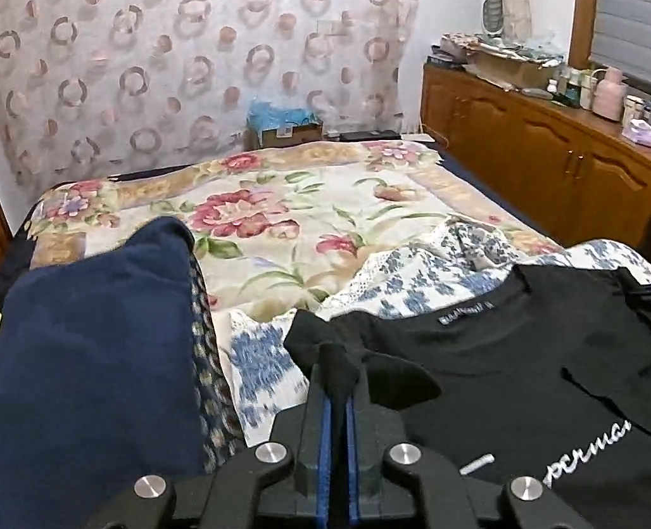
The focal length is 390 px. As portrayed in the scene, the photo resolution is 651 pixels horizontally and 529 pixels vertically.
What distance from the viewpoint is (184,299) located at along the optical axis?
225mm

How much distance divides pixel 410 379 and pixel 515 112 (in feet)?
5.586

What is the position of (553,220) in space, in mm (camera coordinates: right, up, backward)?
(947, 196, -1437)

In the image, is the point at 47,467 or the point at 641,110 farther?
the point at 641,110

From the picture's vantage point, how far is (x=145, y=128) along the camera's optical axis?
1664mm

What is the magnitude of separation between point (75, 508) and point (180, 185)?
112.7 centimetres

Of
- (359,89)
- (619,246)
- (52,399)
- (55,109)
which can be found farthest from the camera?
(359,89)

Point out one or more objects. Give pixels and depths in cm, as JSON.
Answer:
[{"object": "folded navy-blue garment", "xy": [83, 376], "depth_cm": 16.8}, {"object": "flowered bed quilt", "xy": [299, 211], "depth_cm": 100.5}, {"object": "short-sleeved T-shirt", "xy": [571, 395], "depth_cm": 25.2}]

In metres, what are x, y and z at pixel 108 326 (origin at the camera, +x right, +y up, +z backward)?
(-0.119, -0.032, -0.190)

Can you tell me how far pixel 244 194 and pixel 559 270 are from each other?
2.924 ft

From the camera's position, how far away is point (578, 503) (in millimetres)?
180

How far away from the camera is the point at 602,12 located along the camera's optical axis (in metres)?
1.226

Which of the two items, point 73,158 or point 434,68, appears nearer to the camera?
point 73,158

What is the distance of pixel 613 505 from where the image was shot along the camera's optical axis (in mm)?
170

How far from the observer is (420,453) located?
0.230 feet

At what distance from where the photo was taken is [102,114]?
1536 millimetres

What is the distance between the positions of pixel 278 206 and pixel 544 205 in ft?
3.735

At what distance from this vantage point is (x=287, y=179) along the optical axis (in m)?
1.171
